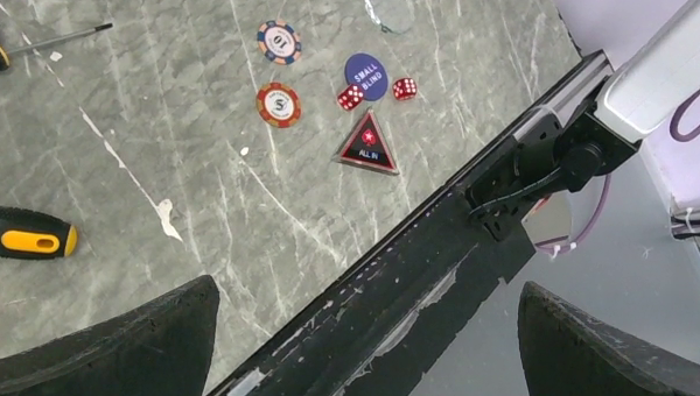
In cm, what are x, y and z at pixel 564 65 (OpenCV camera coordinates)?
(29.6, -18.3, 68.5)

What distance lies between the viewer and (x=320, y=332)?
42.3cm

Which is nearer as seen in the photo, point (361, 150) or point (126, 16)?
point (126, 16)

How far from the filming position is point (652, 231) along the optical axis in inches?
28.20

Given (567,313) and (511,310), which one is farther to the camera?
(511,310)

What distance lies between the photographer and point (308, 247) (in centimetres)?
43.5

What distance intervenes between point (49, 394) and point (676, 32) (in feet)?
1.45

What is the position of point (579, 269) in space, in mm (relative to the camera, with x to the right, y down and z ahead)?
(289, 90, 609)

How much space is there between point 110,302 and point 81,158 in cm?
10.1

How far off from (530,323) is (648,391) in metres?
0.06

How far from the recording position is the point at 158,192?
38.3 centimetres

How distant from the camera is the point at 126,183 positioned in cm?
37.4

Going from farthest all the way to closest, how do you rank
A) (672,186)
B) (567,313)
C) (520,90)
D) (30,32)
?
(672,186)
(520,90)
(30,32)
(567,313)

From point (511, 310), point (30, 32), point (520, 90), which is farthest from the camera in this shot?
point (520, 90)

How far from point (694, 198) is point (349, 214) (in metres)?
0.61

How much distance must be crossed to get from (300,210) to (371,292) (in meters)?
0.10

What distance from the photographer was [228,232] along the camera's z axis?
1.323ft

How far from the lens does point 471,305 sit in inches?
19.99

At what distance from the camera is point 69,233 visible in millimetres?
329

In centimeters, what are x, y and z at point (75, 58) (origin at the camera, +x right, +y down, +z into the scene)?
(-19.3, -9.8, 37.5)

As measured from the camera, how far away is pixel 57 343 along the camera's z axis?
0.10m

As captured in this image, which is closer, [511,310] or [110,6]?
[110,6]

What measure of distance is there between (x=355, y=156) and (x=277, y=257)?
12.0 cm
